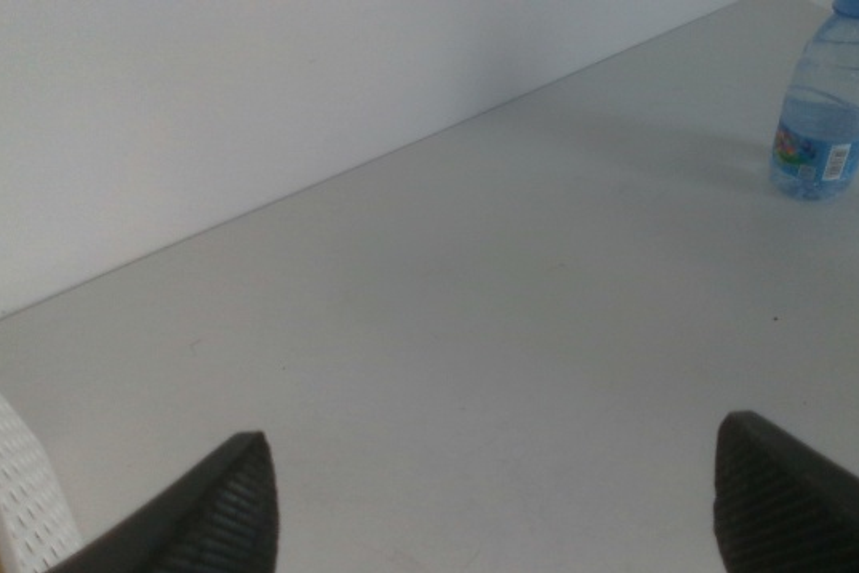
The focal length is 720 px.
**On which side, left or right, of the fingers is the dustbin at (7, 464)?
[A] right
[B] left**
[B] left

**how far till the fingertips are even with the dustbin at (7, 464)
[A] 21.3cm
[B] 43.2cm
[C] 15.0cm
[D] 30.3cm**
[A] 21.3cm

